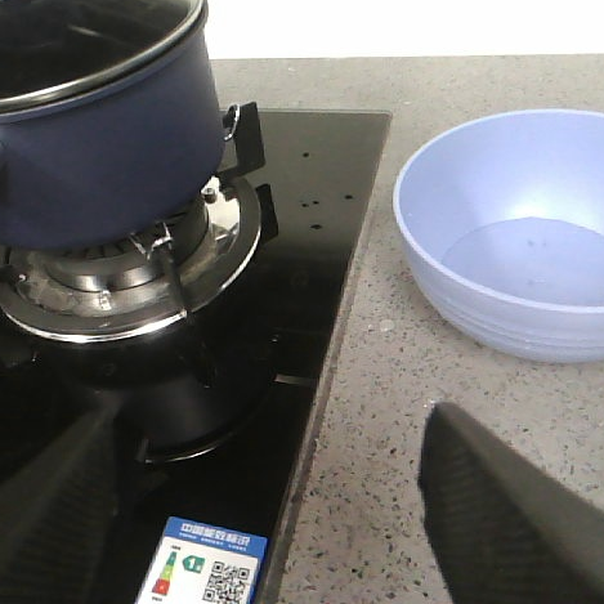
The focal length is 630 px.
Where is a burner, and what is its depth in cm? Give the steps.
Position in the image: (101, 294)
Edges: (3, 311), (259, 232)
Apparent span = √((259 - 3)² + (311 - 232)²) = 268 px
Actual span ≈ 16.2 cm
Distance from the camera = focal length × actual span / apparent span = 630 × 16.2 / 268 = 38.1 cm
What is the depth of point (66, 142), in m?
0.283
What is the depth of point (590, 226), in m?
0.364
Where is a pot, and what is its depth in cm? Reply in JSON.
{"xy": [57, 107], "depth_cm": 27.0}
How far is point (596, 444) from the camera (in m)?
0.282
